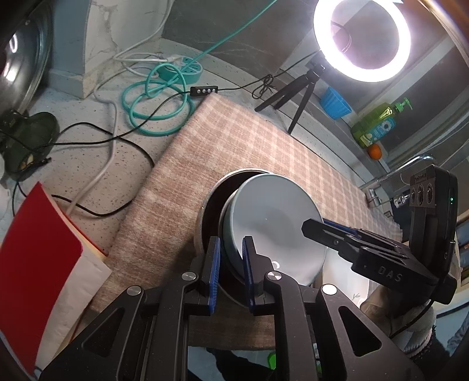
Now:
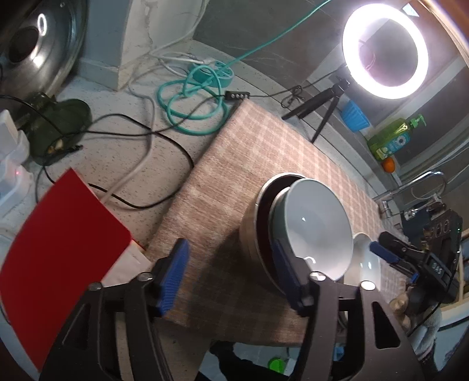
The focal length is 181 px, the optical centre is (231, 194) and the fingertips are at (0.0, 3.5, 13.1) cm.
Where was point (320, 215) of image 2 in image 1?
[285, 211]
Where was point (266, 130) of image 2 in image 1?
[233, 123]
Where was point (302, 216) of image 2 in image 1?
[264, 215]
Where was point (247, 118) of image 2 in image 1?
[213, 113]
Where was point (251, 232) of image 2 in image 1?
[197, 238]
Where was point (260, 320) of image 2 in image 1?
[230, 324]
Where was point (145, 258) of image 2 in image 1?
[105, 266]
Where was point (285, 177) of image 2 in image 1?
[241, 173]
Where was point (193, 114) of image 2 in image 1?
[157, 115]
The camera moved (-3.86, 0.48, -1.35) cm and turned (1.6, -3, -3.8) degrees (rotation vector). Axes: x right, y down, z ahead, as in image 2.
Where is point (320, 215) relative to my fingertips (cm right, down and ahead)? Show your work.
In image 1: (285, 211)
Lens distortion: too large to triangulate
Depth by eye ≈ 18.8 cm
Right of the camera ≈ 10.2 cm
Down from the camera ≈ 2.3 cm
From the fingertips = (right, down, depth) - fingertips = (10.2, 2.3, 18.8) - (0.0, 3.5, 13.1) = (10.2, -1.2, 5.7) cm
Would the fingertips close on that exact spot? no
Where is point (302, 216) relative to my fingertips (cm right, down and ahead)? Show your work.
In image 1: (264, 215)
Lens distortion: too large to triangulate
Depth by eye ≈ 17.9 cm
Right of the camera ≈ 7.5 cm
Down from the camera ≈ 2.3 cm
From the fingertips = (right, down, depth) - fingertips = (7.5, 2.3, 17.9) - (0.0, 3.5, 13.1) = (7.5, -1.2, 4.8) cm
Would the fingertips close on that exact spot? no
